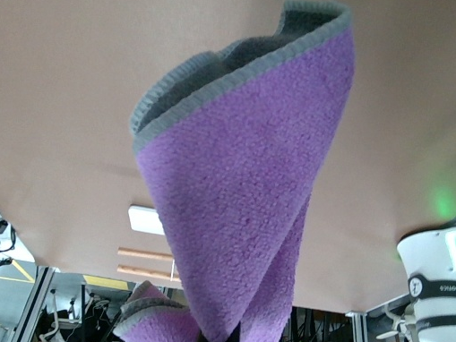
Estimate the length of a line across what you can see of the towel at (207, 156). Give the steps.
True span ≈ 6.6 cm
Edges: (135, 136), (313, 185)
Span in the image = sqrt((313 - 135)^2 + (185 - 136)^2) = 185 px
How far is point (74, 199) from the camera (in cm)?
77.0
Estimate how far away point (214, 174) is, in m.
0.12
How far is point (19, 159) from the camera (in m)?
0.66
